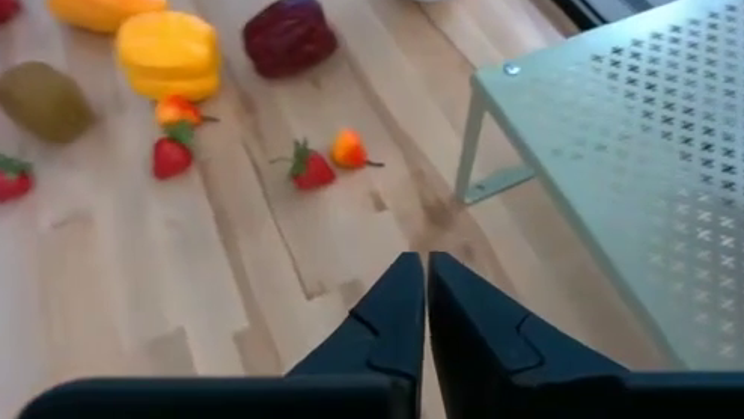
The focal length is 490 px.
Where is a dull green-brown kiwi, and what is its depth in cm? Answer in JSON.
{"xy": [39, 98], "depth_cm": 39.8}
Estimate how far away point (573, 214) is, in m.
0.252
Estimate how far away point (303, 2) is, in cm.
43.5
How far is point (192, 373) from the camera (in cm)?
33.5
